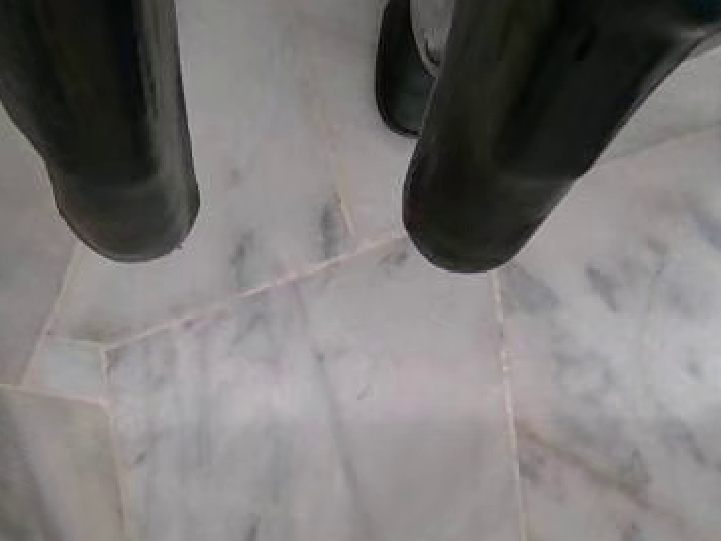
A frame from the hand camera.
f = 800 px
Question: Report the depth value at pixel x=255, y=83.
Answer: 597mm.

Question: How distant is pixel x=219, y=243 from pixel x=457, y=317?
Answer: Just about 191mm.

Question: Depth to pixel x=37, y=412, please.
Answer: Depth: 609mm.

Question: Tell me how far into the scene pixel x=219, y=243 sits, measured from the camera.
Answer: I'd estimate 607mm.

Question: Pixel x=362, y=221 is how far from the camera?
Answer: The depth is 610mm.

